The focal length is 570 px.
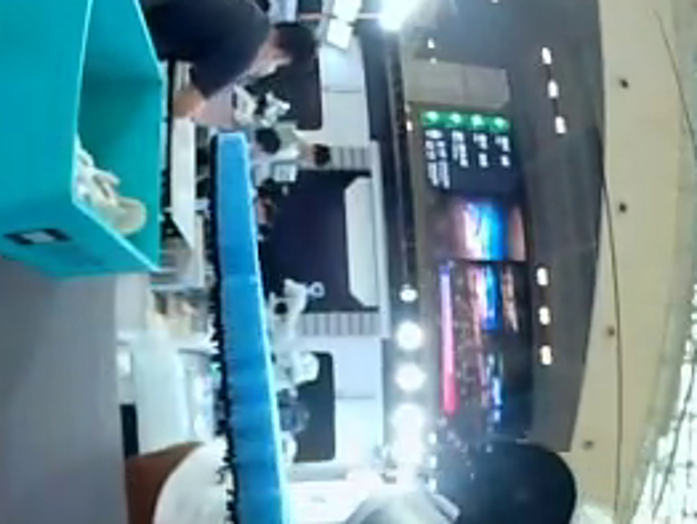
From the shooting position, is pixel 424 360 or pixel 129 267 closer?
pixel 129 267

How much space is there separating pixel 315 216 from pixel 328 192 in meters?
0.342

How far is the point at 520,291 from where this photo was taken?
681.7cm

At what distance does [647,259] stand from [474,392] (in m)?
2.630

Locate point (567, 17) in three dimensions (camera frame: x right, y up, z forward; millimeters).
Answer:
(2614, 3066, 5980)

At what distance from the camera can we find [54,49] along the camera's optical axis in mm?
395

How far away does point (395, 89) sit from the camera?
7115 millimetres

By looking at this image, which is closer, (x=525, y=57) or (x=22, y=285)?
(x=22, y=285)

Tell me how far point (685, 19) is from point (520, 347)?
4443mm

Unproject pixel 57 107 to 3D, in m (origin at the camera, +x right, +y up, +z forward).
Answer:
(-0.217, 0.132, 0.386)

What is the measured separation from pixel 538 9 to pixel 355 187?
3.373 meters

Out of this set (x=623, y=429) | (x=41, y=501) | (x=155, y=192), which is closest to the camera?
(x=41, y=501)

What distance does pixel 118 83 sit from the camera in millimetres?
760

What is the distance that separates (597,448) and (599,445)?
0.063 metres

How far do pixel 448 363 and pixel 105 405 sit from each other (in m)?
6.042

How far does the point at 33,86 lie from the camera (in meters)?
0.387

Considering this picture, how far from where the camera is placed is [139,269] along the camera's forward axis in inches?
28.00

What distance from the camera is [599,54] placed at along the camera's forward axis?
18.402ft

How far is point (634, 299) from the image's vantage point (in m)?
5.547

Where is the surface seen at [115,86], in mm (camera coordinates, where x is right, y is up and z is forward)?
(-333, 279, 768)

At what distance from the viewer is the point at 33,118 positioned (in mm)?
382

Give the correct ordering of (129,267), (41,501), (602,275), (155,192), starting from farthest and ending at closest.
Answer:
(602,275) → (155,192) → (129,267) → (41,501)
